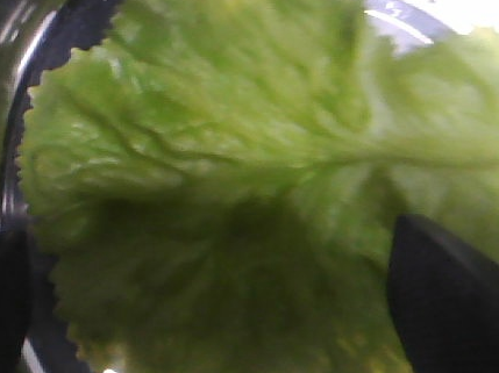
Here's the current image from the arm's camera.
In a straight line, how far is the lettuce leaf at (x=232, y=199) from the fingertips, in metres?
Roughly 0.014 metres.
